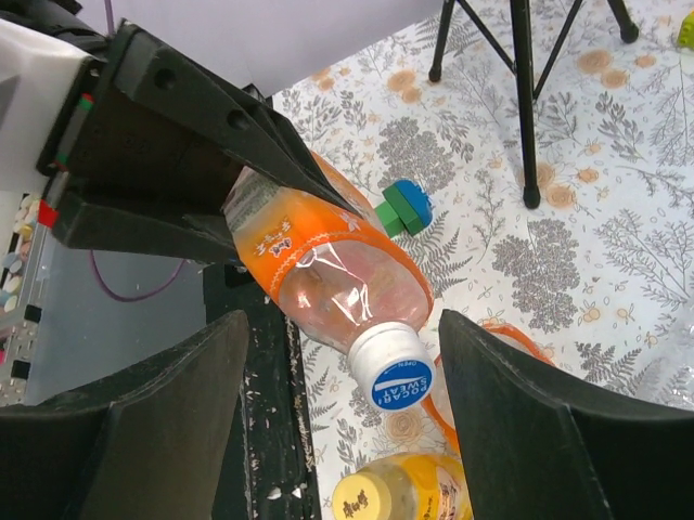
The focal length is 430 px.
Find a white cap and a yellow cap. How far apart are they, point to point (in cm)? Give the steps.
White cap: pixel (388, 362), depth ~ 15.3 cm
Yellow cap: pixel (362, 495), depth ~ 23.0 cm
Offset in the image plane ~ 9.1 cm
Depth offset = 23.0 - 15.3 = 7.7 cm
Total distance = sqrt(offset in the image plane**2 + depth offset**2) = sqrt(9.1**2 + 7.7**2) = 11.9 cm
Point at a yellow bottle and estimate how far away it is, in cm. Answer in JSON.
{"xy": [408, 486], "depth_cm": 25.7}
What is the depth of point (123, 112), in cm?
16.2
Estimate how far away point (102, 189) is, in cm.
17.6
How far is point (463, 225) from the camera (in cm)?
51.8
